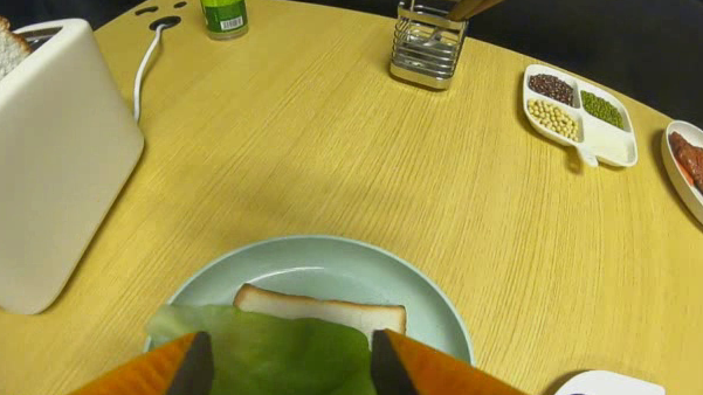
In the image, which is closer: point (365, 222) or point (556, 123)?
point (365, 222)

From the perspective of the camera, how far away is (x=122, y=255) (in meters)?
0.260

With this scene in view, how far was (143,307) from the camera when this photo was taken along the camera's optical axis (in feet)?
0.767

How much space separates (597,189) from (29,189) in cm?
49.5

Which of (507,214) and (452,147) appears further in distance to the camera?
(452,147)

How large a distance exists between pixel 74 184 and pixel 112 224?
6.4 centimetres

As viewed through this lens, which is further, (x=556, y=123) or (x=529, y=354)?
(x=556, y=123)

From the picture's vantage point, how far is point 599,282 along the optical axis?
0.276 meters

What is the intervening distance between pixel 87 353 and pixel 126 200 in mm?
159

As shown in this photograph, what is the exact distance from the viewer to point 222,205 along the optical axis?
0.997ft

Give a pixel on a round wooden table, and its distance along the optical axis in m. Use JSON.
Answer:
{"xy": [332, 126], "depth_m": 0.378}

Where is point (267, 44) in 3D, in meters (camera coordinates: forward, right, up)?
(0.482, -0.111, 0.242)

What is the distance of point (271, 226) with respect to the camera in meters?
0.294

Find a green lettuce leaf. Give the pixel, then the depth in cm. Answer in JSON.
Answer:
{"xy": [288, 390], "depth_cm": 17.9}

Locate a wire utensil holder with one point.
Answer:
[427,39]

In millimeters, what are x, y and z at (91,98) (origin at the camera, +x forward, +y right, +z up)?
(225, -187, 84)

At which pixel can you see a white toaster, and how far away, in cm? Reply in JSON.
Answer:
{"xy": [18, 163], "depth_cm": 16.8}

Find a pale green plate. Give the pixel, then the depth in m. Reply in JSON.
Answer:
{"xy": [438, 313], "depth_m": 0.235}

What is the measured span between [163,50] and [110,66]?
0.273 feet

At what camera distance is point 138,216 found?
0.286 meters

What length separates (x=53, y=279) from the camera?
21.4 centimetres

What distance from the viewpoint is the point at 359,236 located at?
294mm
